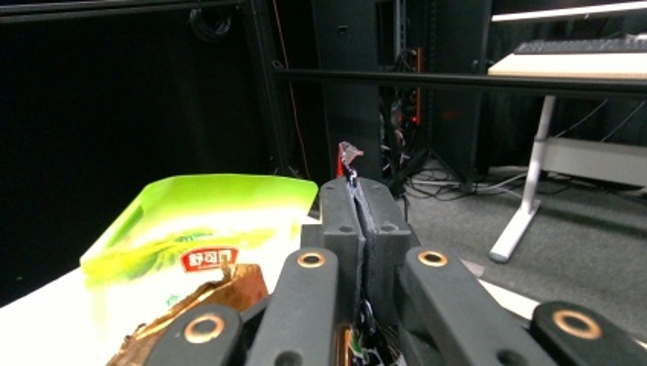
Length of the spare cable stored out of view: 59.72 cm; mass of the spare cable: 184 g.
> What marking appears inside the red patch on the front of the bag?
White lettering in Chinese characters.
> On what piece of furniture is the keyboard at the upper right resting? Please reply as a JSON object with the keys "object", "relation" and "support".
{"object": "keyboard", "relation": "on", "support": "desk"}
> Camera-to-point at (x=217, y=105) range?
~1.4 m
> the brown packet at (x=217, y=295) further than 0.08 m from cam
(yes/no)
yes
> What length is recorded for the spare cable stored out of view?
The recorded length of the spare cable is 59.72 cm.
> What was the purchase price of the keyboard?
The photo cannot show this.
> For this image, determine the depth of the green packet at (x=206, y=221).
~0.2 m
